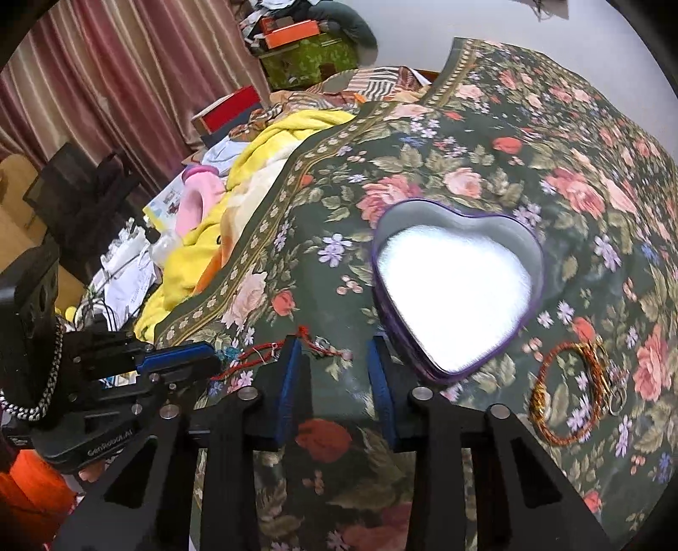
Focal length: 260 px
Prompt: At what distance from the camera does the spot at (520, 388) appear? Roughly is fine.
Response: 108mm.

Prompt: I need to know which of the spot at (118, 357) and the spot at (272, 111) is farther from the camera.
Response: The spot at (272, 111).

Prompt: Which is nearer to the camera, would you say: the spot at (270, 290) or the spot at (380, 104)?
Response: The spot at (270, 290).

